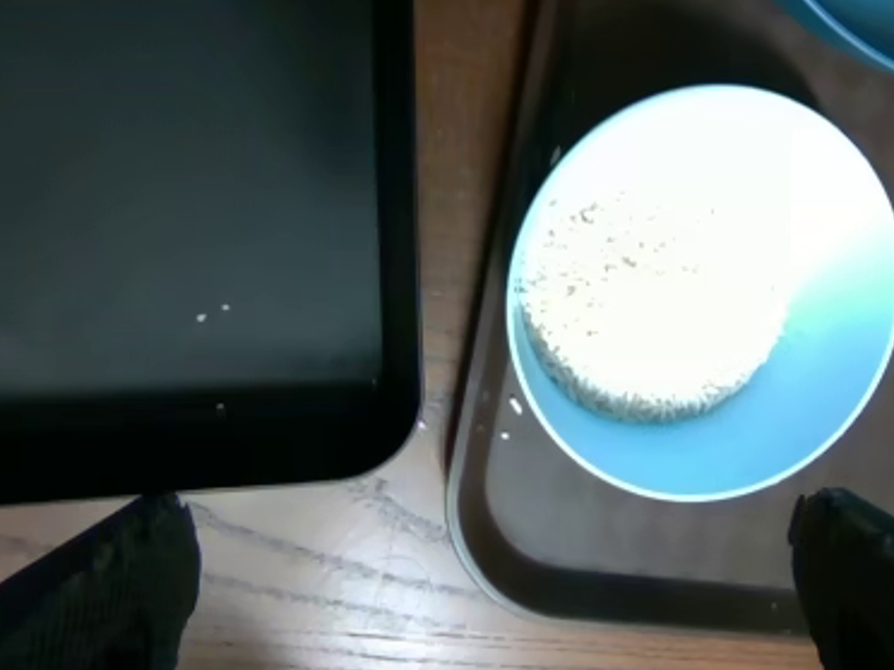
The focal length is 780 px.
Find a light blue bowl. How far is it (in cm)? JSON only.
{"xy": [714, 457], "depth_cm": 24.9}
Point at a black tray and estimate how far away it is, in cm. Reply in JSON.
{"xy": [68, 258], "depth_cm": 23.9}
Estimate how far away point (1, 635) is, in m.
0.060
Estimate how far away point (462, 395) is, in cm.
26.6
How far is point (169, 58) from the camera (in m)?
0.236
